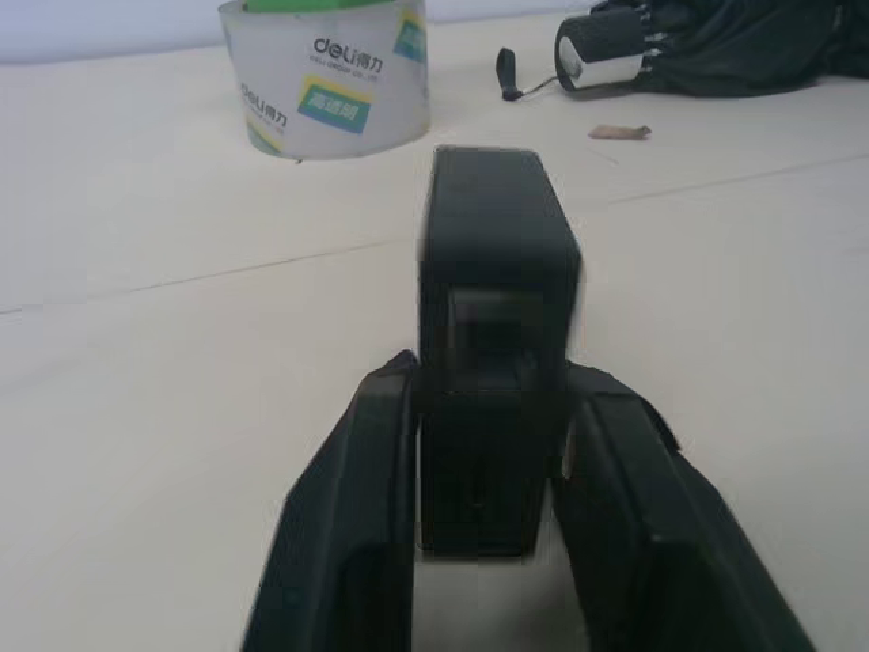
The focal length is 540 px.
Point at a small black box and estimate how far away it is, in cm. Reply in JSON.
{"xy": [498, 257], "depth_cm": 7.3}
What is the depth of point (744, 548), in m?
0.060
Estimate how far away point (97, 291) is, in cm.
18.5
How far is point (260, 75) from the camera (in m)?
0.243
